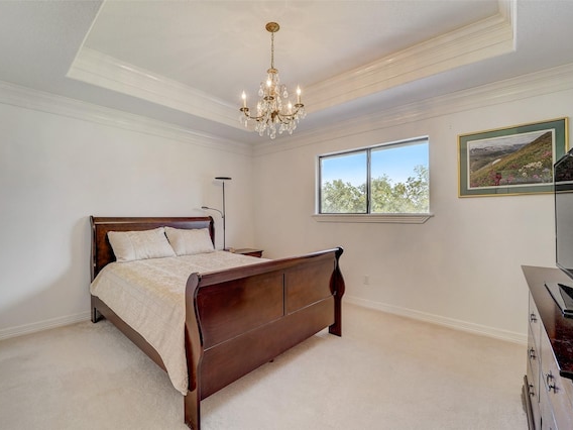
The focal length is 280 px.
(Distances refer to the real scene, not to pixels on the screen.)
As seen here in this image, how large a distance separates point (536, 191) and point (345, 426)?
106 inches

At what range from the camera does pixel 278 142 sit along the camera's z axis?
4.76 meters

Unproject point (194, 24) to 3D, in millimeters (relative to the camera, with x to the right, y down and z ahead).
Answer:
(-779, -1595, 2320)

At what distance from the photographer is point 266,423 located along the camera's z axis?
5.56 feet

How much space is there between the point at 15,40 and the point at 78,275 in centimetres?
236

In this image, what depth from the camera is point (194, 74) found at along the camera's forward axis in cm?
311

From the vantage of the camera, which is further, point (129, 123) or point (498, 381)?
point (129, 123)

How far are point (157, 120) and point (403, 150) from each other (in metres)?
3.30

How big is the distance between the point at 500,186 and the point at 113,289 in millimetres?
3976

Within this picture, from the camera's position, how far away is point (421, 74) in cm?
275

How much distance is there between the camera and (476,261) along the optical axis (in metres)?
3.04

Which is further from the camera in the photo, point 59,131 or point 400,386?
point 59,131

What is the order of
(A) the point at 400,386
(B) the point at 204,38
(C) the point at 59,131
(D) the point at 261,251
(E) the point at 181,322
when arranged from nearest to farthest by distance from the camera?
1. (E) the point at 181,322
2. (A) the point at 400,386
3. (B) the point at 204,38
4. (C) the point at 59,131
5. (D) the point at 261,251

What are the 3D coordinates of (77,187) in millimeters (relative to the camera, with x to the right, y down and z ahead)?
(-2447, -323, 3172)

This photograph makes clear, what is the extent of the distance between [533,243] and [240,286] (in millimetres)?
2804

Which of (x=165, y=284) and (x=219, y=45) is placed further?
(x=219, y=45)

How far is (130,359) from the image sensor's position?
2360 millimetres

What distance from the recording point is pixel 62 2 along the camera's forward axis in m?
1.75

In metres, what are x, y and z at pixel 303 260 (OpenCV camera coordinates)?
(0.14, 0.40, 2.47)

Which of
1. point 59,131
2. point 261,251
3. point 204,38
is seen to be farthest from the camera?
point 261,251

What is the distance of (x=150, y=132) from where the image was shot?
12.4 ft

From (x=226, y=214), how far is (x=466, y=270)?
3.46 metres

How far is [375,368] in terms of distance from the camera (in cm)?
230
